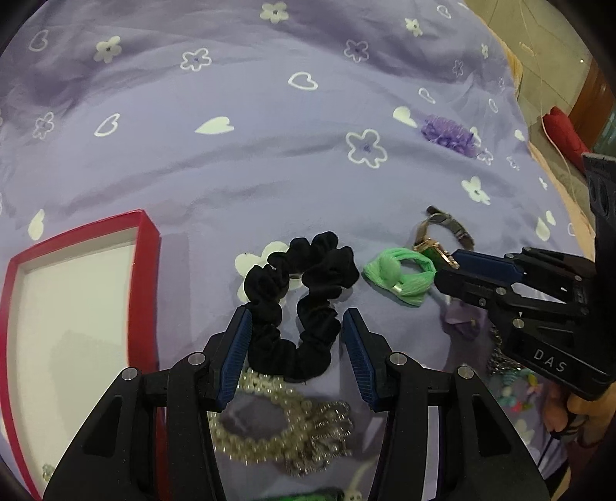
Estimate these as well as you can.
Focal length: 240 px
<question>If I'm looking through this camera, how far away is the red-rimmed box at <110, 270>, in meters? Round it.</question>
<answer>0.14 m</answer>
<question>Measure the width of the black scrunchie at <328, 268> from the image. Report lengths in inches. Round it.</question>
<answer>2 in</answer>
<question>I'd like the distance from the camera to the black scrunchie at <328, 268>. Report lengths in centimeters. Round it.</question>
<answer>12 cm</answer>
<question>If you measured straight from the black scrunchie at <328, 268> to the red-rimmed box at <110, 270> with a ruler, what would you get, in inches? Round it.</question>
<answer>6 in</answer>
